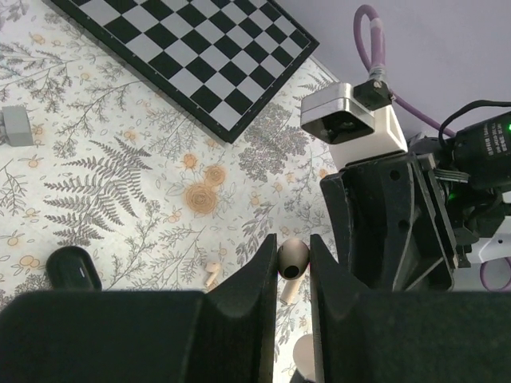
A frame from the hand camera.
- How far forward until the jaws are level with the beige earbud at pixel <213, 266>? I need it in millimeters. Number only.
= 125
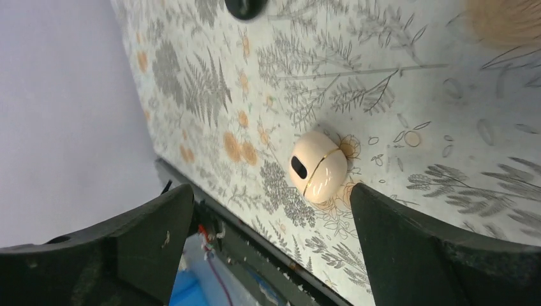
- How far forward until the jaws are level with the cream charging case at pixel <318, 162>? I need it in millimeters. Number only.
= 36
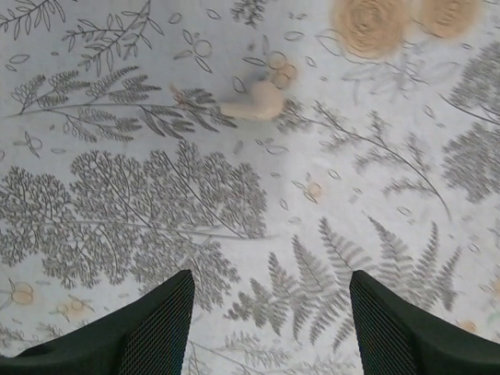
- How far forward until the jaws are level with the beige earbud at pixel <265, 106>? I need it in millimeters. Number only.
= 98
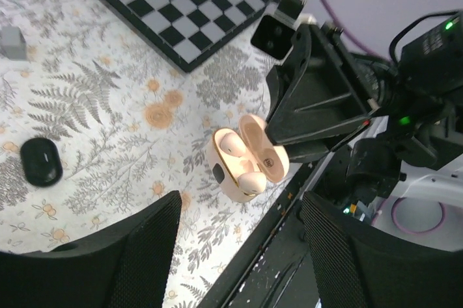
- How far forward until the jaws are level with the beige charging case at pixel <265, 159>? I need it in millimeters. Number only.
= 43
